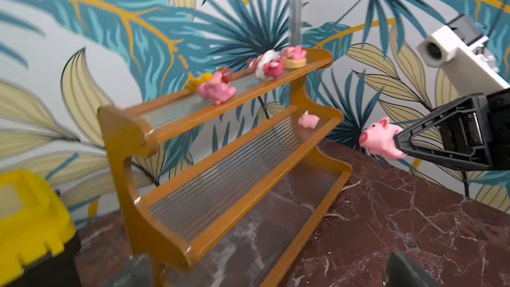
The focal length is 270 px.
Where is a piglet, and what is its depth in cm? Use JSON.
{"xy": [375, 139], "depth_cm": 25.6}
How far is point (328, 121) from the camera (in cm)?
65.2
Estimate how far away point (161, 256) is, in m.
0.346
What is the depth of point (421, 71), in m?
0.694
